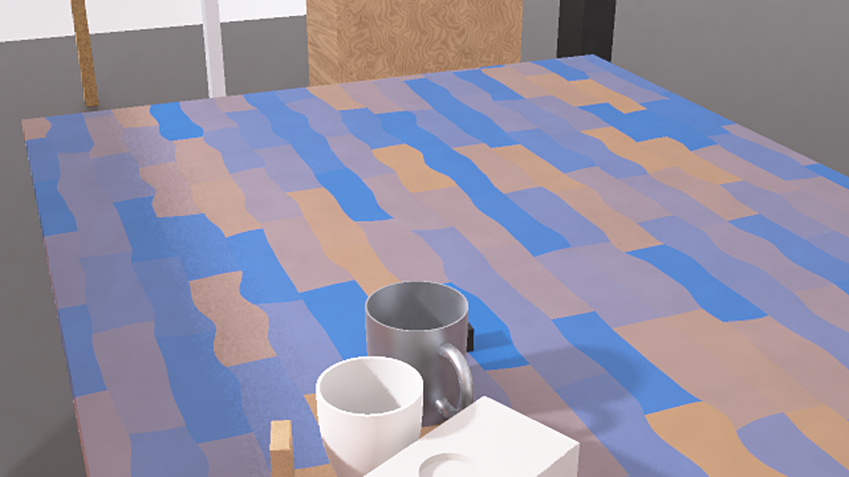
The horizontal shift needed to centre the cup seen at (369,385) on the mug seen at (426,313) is 9.7 cm.
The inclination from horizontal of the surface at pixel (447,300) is 90°.
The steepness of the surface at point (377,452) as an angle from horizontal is 84°.
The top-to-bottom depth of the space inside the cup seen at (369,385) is 7.5 cm.
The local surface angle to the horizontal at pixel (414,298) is 89°.
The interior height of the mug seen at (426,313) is 8.4 cm.
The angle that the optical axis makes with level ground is 26°.
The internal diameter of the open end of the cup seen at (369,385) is 6.9 cm.
